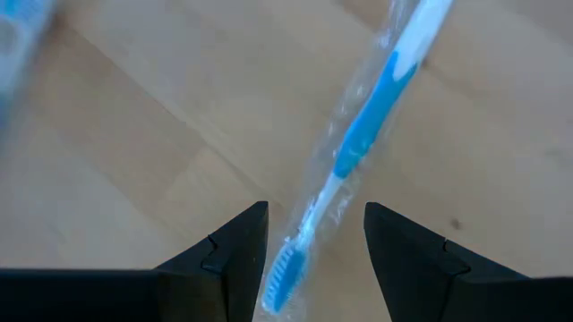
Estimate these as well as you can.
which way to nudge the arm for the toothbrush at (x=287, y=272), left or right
The side of the gripper that the toothbrush at (x=287, y=272) is on is the left.
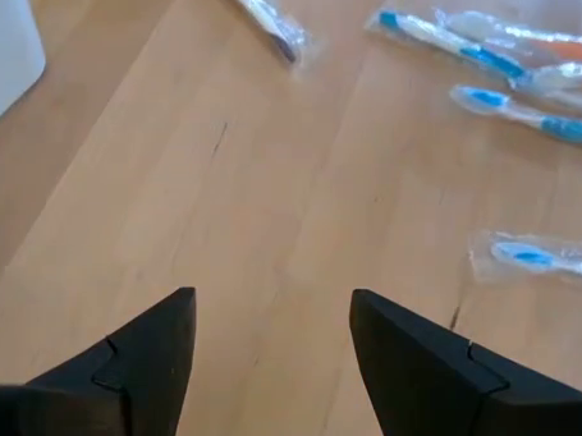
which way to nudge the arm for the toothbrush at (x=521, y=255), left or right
The side of the gripper that the toothbrush at (x=521, y=255) is on is the right.
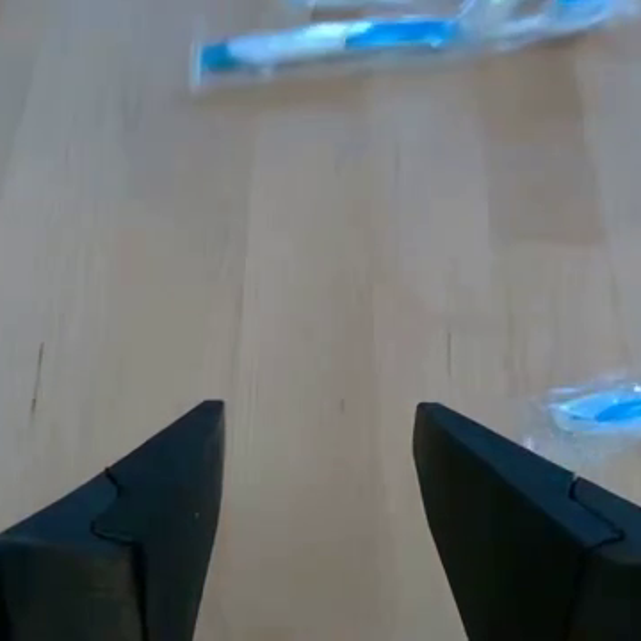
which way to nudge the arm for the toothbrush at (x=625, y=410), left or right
The side of the gripper that the toothbrush at (x=625, y=410) is on is the right.
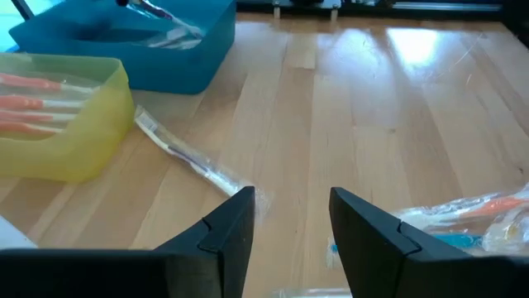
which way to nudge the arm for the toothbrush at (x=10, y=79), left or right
The side of the gripper that the toothbrush at (x=10, y=79) is on is the left.
